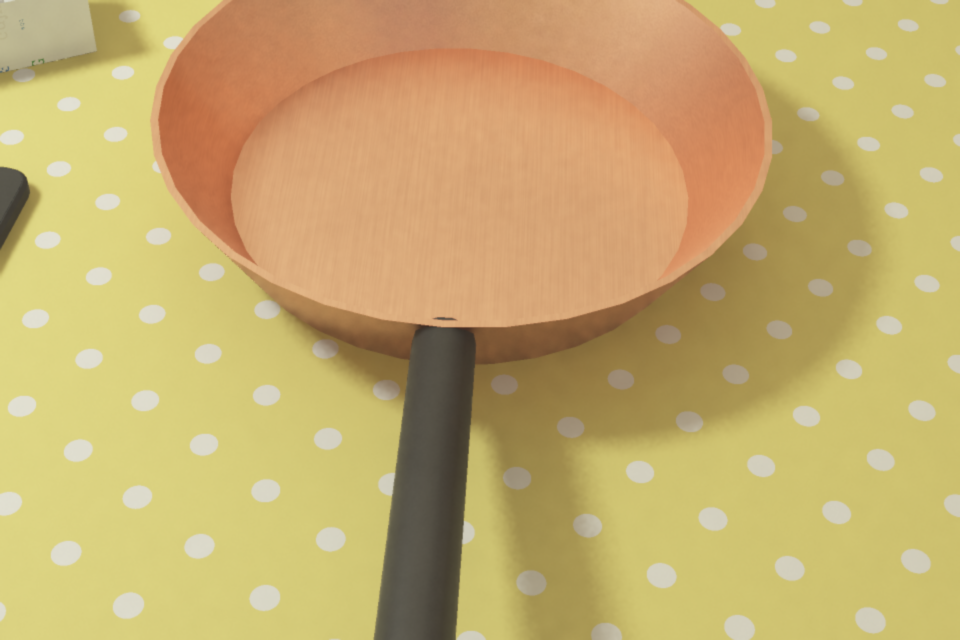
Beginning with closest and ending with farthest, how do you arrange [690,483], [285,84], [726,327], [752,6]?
[690,483], [726,327], [285,84], [752,6]

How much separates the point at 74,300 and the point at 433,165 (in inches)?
6.11

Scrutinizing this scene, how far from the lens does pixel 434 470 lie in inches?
17.53

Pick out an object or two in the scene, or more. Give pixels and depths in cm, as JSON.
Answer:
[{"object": "pan", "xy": [458, 197], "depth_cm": 61.1}]

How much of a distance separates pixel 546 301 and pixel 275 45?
0.175 m

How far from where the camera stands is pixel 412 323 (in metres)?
0.505

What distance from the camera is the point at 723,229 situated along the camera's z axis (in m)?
0.550

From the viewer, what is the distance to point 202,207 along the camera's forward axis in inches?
22.24

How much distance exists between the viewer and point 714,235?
0.557 metres

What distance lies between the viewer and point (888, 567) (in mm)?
498

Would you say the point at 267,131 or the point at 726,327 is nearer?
the point at 726,327

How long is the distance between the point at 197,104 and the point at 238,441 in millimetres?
155

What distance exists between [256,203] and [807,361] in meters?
0.224

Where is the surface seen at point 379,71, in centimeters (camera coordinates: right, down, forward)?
(-4.4, -11.0, 66.7)

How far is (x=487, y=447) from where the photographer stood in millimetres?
527

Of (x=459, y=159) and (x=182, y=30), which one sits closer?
(x=459, y=159)

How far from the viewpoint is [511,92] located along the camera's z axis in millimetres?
660

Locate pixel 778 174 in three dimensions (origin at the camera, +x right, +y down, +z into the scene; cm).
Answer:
(12.5, -6.1, 63.4)
